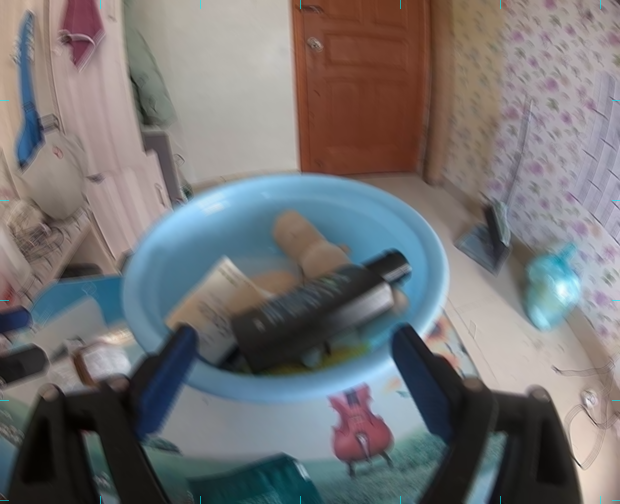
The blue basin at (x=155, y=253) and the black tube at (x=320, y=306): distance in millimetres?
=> About 152 mm, straight-line.
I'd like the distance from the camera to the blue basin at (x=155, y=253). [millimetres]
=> It's roughly 206 mm from the lens.
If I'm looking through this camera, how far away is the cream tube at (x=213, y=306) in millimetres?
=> Close to 169 mm.
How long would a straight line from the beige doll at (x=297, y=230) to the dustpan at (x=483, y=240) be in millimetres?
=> Best guess: 1292 mm.
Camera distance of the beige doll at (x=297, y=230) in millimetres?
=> About 278 mm from the camera.
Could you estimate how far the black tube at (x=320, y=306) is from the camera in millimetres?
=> About 149 mm from the camera.
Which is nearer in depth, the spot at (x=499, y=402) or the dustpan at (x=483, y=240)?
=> The spot at (x=499, y=402) is nearer the lens.
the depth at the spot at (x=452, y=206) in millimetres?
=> It's about 1497 mm away.
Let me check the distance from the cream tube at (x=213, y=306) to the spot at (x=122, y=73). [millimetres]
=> Straight line: 855 mm.
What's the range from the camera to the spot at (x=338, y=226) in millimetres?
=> Around 290 mm.
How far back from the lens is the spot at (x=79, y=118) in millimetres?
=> The camera is 587 mm from the spot at (x=79, y=118).
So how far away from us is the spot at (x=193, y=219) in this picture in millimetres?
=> 257 mm from the camera.
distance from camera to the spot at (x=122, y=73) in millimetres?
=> Looks like 544 mm.
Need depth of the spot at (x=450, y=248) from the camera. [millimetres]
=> Roughly 1197 mm.
